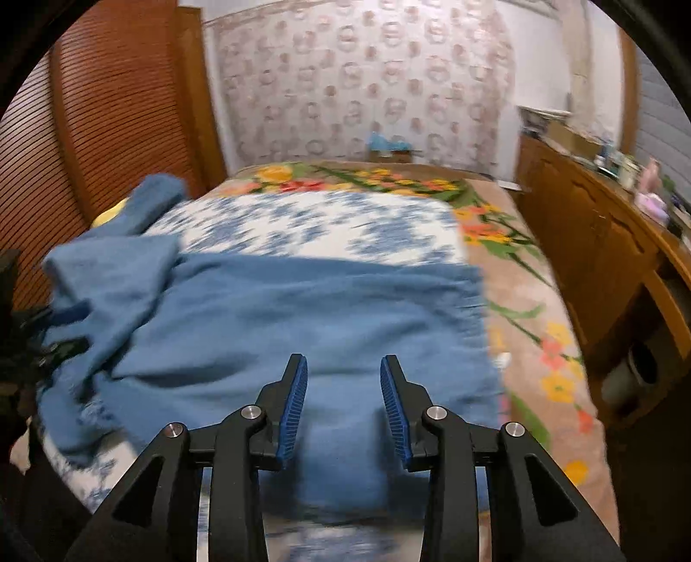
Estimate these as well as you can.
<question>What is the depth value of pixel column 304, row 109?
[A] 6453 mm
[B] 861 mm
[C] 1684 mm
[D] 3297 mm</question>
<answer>C</answer>
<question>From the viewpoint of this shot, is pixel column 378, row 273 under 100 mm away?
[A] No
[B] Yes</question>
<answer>A</answer>
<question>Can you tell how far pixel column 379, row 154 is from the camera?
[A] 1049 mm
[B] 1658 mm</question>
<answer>B</answer>
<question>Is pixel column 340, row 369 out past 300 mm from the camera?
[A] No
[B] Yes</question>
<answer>A</answer>
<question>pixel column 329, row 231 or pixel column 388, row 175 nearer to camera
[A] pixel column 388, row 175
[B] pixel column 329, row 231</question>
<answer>B</answer>
